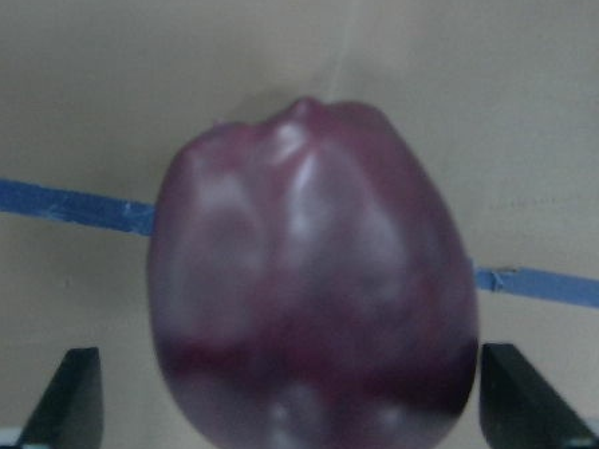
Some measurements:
> How far is the dark purple apple from the fingertips, broken down into sideways, up-down and forward-back? Reply in plain English.
0.5 cm right, 2.4 cm up and 1.3 cm back in the gripper frame.
